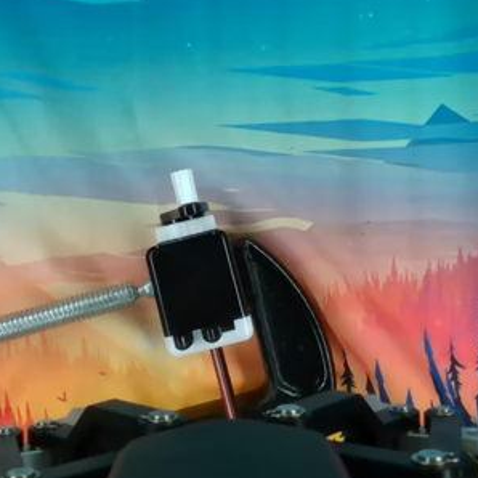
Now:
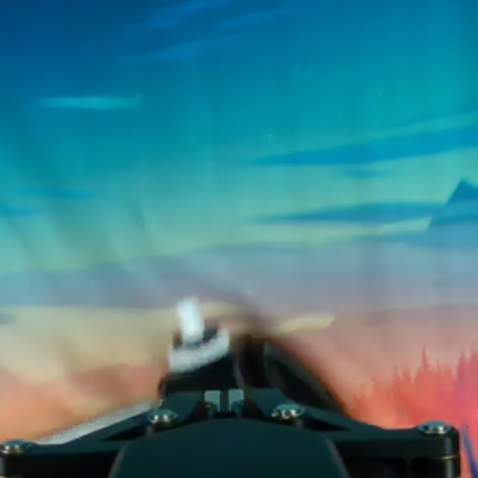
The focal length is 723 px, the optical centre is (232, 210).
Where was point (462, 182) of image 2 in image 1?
[442, 106]
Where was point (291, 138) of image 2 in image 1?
[284, 49]
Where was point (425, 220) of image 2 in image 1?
[404, 139]
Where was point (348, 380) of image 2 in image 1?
[320, 286]
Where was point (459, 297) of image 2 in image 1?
[430, 213]
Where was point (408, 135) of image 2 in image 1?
[394, 56]
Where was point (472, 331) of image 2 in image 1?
[440, 246]
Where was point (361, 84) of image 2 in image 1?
[355, 3]
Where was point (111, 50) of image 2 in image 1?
out of view
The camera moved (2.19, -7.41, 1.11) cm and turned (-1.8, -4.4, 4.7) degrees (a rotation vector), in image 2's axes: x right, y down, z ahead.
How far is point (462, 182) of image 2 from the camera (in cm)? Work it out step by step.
Same point in image 1: (442, 106)
Lens distortion: small
With the camera's turn undone = (442, 106) rotated by (1.8, 4.4, -4.7) degrees = (494, 60)
Disparity in y = 60 - 182 = -122 px
Pixels from centre = 60 - 210 = -150 px
Depth = (focal length × move down - pixels from centre × move ahead) / disparity = (723 × (-7.41) - (-150) × 1.11) / (-122) = (-5357.43 - (-166.5)) / (-122) = -5190.93 / (-122) = 42.5 cm
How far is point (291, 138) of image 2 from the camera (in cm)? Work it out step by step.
Same point in image 1: (284, 49)
Lens distortion: small
With the camera's turn undone = (284, 49) rotated by (1.8, 4.4, -4.7) degrees = (326, 18)
Disparity in y = 18 - 138 = -120 px
Pixels from centre = 18 - 210 = -192 px
Depth = (focal length × move down - pixels from centre × move ahead) / disparity = (723 × (-7.41) - (-192) × 1.11) / (-120) = (-5357.43 - (-213.12)) / (-120) = -5144.31 / (-120) = 42.9 cm
